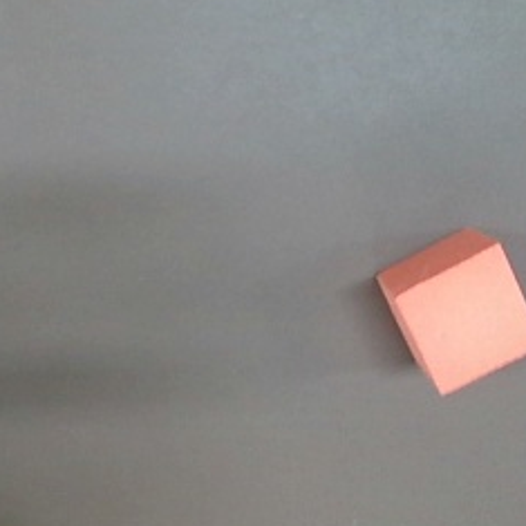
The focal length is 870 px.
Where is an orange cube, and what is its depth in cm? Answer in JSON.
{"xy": [455, 296], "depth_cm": 45.0}
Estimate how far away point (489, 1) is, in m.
0.464
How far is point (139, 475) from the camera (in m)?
0.547
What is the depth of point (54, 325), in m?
0.519
